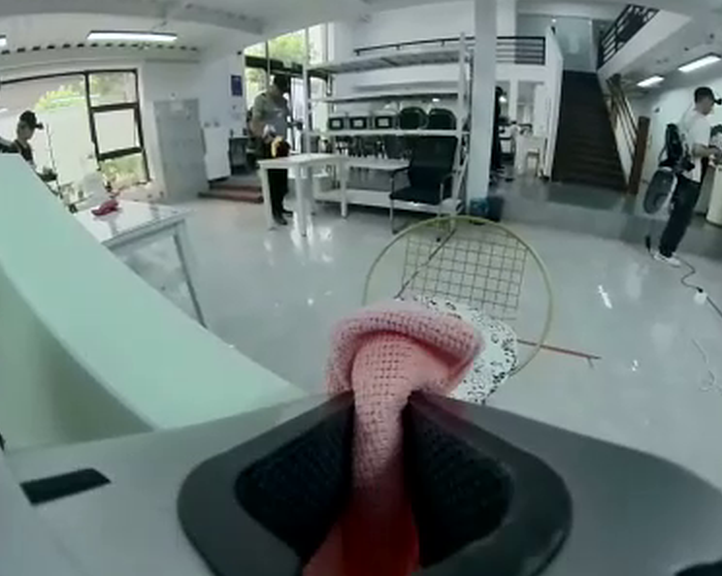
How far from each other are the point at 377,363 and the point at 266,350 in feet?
5.43

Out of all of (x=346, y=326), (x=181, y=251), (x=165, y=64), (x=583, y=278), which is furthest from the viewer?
(x=165, y=64)

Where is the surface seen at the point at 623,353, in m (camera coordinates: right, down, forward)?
(1.452, 0.417, 1.286)

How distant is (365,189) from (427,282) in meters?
2.13

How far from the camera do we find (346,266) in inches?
94.38

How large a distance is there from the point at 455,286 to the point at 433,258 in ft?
1.42

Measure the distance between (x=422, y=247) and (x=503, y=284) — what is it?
82.8cm

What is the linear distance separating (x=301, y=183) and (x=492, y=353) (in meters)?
2.77

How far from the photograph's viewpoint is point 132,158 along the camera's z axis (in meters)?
4.11

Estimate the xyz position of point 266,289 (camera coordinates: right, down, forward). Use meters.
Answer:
(-0.704, 0.022, 2.167)

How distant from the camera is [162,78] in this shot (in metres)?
3.71

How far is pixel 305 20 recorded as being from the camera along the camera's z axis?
3.04m

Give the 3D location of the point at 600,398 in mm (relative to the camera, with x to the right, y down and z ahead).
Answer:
(1096, 552, 1099)

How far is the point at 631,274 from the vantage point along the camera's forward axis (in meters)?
1.96

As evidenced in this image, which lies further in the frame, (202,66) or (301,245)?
(202,66)

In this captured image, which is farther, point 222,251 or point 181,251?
point 222,251

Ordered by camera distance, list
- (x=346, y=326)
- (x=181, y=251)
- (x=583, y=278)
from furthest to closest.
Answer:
(x=583, y=278) → (x=181, y=251) → (x=346, y=326)

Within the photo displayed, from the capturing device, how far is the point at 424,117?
2.77 metres

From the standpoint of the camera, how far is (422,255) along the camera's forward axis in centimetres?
246.5

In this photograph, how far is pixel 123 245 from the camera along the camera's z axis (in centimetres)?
79.1

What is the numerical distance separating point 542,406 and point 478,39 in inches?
137.07

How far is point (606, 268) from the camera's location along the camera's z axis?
2.07 meters

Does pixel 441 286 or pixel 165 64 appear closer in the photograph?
pixel 441 286
